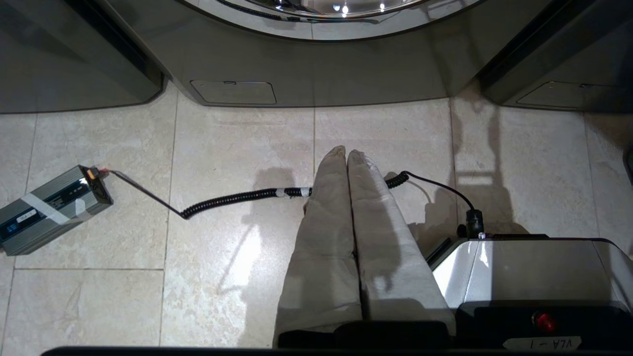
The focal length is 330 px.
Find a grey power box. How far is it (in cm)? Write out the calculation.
Location: (71, 198)
Endpoints: (37, 188), (62, 234)
Size in the image = √((62 − 37)² + (234 − 188)²) = 52 px
True size ≈ 11.0 cm
Depth = focal length × true size ÷ size in the image = 330 × 11.0 ÷ 52 = 69.8 cm
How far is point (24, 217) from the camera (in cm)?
69.0
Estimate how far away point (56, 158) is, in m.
0.756
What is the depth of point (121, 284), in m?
0.713
